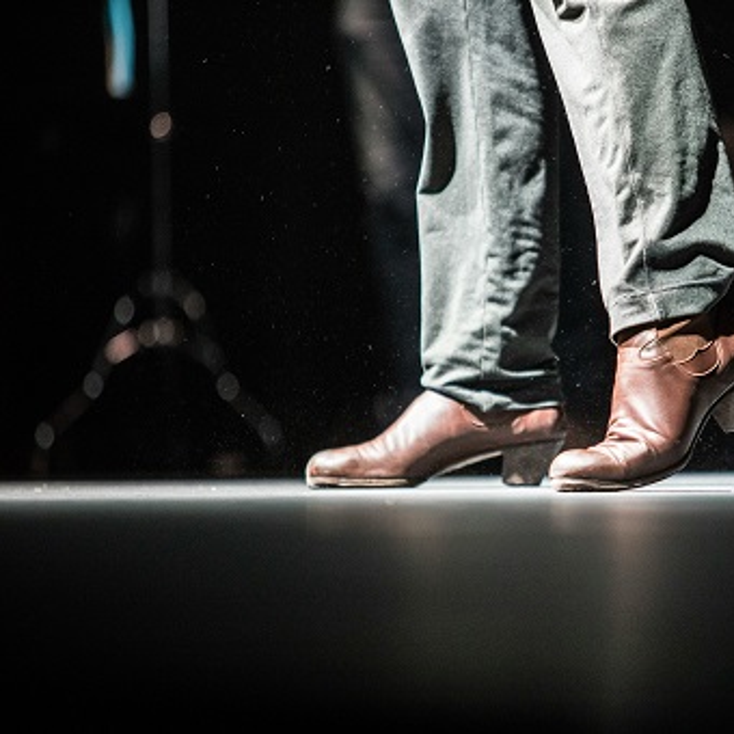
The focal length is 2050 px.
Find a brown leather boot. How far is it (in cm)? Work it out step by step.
Position in the image: (443, 445)
Edge pixels: (307, 465), (564, 430)
Span in the image = sqrt((564 - 307)^2 + (465 - 430)^2) = 259 px
Actual span: about 28.0 cm
Distance from the camera = focal length * actual span / span in the image = 2050 * 28.0 / 259 = 221.6 cm
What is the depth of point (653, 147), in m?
2.026
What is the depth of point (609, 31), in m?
2.018
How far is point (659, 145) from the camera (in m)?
2.025
